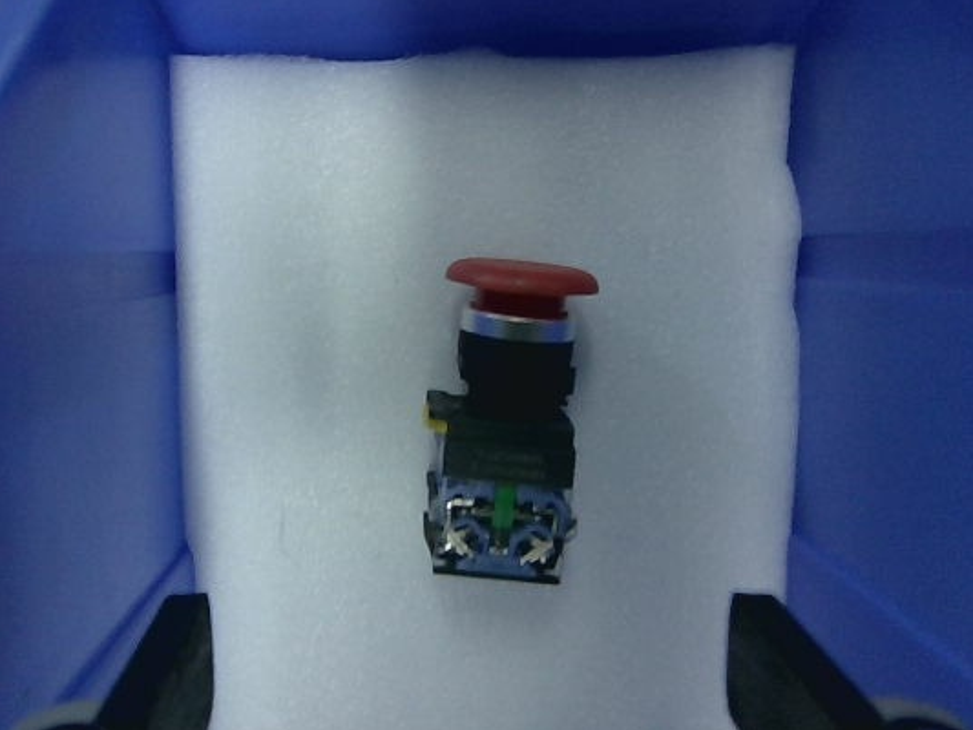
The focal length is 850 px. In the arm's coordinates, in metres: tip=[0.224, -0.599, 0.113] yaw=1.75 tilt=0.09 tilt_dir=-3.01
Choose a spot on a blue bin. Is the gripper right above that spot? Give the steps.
Blue bin: pixel (28, 243)
Spot straight below the gripper: (463, 533)
Offset right in the image ≈ -0.081 m
Offset up in the image ≈ 0.071 m
Image right, in the arm's axes = (cos(yaw), sin(yaw)) = (cos(1.75), sin(1.75)) = (-0.178, 0.984)
Image up, in the arm's axes = (-sin(yaw), cos(yaw)) = (-0.984, -0.178)
Move = offset right · image right + offset up · image up = -0.081 · (-0.178, 0.984) + 0.071 · (-0.984, -0.178) = (-0.055, -0.092) m
New position = tip + move = (0.224, -0.599) + (-0.055, -0.092) = (0.169, -0.691) m
Length of the move = √((-0.055)² + (-0.092)²) = 0.107 m
Lined up (within 0.02 m)? 0.107 ≥ 0.02, so no
